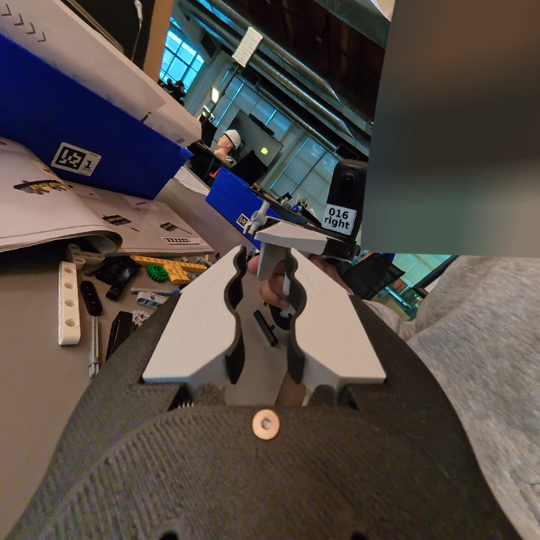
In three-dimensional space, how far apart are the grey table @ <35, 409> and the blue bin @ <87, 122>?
0.254 m

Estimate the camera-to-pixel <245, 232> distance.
0.152 m

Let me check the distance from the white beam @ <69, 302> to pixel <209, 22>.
7.195 m

